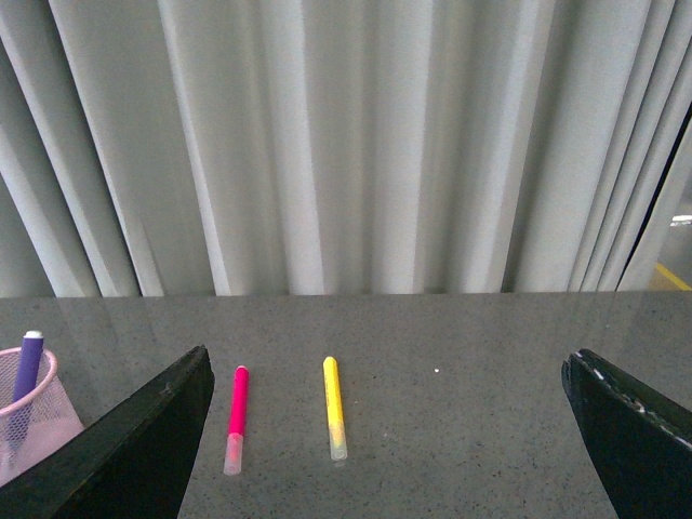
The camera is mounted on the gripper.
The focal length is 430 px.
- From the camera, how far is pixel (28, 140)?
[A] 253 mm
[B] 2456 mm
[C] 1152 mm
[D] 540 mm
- [D] 540 mm
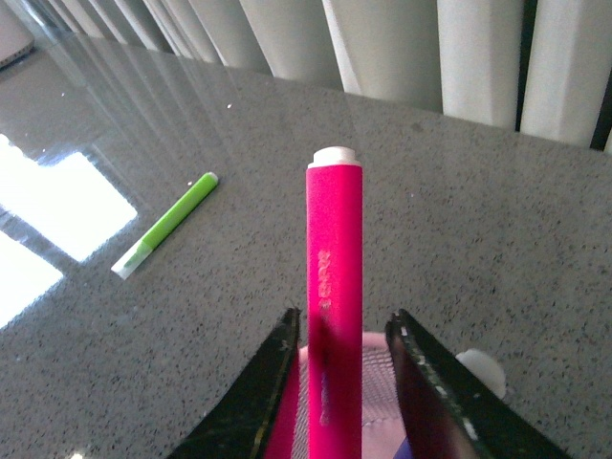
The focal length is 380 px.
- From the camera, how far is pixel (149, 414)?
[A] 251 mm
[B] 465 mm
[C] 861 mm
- [A] 251 mm
